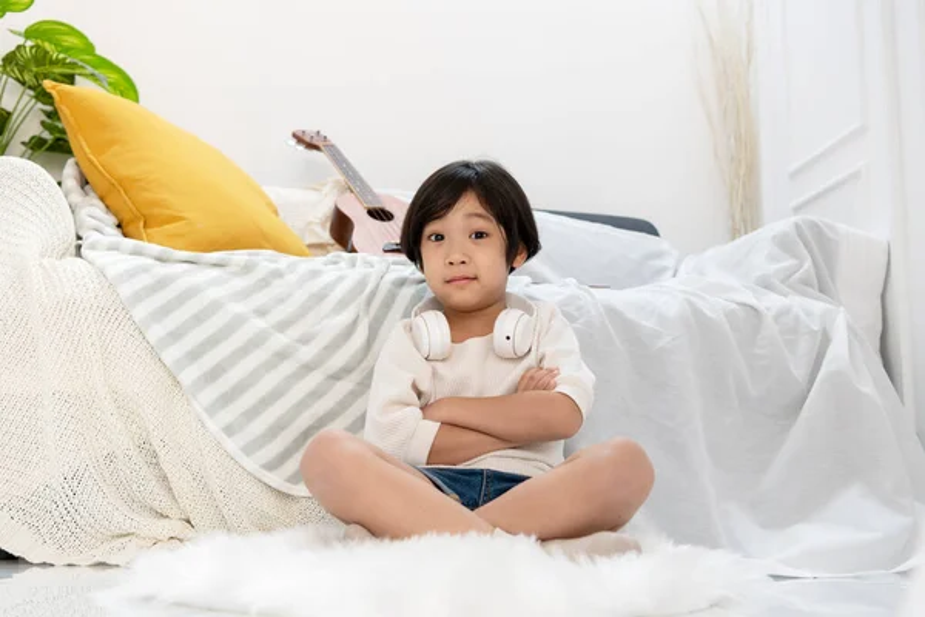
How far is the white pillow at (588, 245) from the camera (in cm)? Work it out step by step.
Endpoints: (540, 240), (676, 269)
True span ≈ 30.8 cm
Span in pixels = √((676 - 540)² + (269 - 240)²) = 139 px
Focal length ≈ 1050 px
Distance from the camera = focal length · true span / span in pixels = 1050 · 30.8 / 139 = 232.7 cm
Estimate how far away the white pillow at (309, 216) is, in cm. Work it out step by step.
Endpoints: (263, 189), (345, 189)
True span ≈ 18.8 cm
Span in pixels = 345 - 263 = 82 px
Distance from the camera = focal length · true span / span in pixels = 1050 · 18.8 / 82 = 240.7 cm
